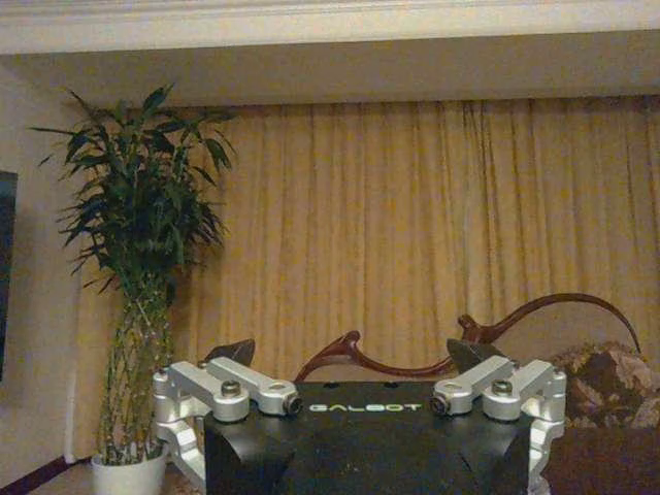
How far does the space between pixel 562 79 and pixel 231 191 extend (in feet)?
6.87

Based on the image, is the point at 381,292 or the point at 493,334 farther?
the point at 381,292

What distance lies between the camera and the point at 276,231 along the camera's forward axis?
2624 millimetres

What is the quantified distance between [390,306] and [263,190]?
111.0cm

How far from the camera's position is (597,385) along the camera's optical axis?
64.21 inches

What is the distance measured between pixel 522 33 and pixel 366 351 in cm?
185.7

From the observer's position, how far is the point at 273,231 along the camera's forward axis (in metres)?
2.63

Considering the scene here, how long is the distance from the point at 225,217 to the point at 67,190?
0.98 m

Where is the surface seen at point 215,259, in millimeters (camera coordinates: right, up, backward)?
(-751, -48, -2623)

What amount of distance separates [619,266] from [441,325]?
3.800 ft

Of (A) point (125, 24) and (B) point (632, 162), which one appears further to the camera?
(B) point (632, 162)

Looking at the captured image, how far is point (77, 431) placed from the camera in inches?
99.23

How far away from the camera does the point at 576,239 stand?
2525 mm

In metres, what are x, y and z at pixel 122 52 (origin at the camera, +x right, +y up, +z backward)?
(-1.031, 0.985, -1.985)

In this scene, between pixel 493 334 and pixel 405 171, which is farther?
pixel 405 171

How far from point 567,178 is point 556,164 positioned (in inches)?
4.57

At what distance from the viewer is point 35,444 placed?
228.4 cm

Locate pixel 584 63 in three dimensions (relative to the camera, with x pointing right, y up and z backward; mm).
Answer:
(1323, 986, -2105)

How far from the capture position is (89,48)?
77.63 inches

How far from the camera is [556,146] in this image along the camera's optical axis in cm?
260.4

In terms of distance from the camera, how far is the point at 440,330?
248.6 cm
